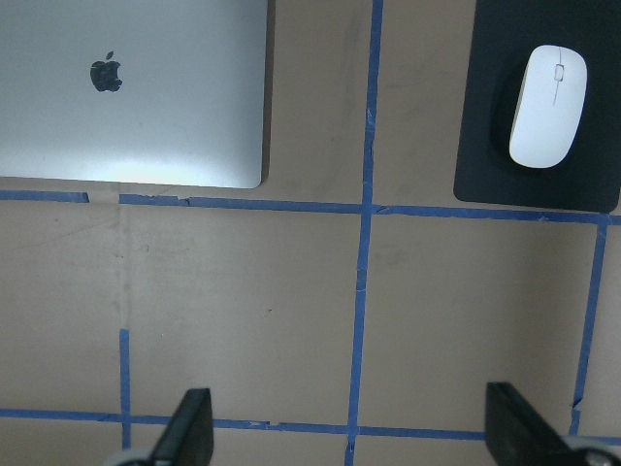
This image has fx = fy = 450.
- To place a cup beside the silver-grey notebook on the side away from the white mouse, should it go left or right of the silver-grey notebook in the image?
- left
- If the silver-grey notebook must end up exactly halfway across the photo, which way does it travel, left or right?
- right
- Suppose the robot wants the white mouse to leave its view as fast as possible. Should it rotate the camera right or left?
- left
